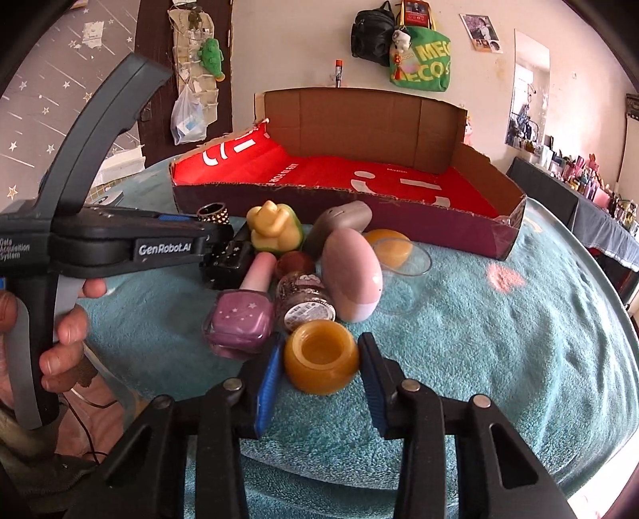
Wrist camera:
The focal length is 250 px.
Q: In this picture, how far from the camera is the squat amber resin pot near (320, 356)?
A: Close to 11.0 cm.
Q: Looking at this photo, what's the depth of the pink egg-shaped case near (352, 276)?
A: Roughly 12.2 cm from the viewpoint.
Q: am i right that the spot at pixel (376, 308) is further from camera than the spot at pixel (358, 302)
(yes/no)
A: Yes.
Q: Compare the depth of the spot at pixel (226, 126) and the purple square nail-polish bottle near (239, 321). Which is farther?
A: That would be the spot at pixel (226, 126).
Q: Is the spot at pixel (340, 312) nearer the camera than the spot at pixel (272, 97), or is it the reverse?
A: The spot at pixel (340, 312) is nearer the lens.
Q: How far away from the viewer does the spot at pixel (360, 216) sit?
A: The camera is 16.2 cm from the spot at pixel (360, 216).
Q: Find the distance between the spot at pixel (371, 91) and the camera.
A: The camera is 31.7 cm from the spot at pixel (371, 91).
